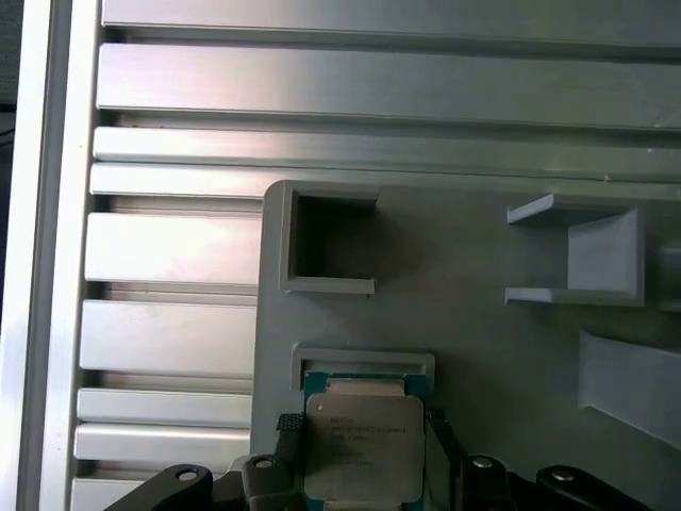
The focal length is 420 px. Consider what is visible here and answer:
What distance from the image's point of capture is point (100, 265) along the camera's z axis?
19.1 cm

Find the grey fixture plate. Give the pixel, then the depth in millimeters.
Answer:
[479,351], 182 millimeters

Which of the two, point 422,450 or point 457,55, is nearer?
point 422,450

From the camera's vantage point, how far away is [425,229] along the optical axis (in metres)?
0.185

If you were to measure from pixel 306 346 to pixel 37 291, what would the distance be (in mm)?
127

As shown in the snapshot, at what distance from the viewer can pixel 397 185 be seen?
7.33 inches

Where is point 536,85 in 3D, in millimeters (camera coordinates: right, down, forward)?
(92, -81, 195)

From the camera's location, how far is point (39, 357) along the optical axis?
0.190 m

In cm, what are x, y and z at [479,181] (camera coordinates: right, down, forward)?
(6.5, -3.6, 19.3)

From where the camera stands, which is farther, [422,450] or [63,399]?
[63,399]

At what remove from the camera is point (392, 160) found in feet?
0.636

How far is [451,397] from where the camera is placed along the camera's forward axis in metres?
0.181

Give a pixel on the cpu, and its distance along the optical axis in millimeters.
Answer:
(363, 446), 148 millimeters

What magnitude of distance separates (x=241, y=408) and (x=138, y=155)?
0.409ft

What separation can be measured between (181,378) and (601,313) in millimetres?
189

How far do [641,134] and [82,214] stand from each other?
262 millimetres

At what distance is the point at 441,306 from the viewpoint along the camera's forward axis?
0.600ft

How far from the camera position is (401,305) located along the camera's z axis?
0.183m
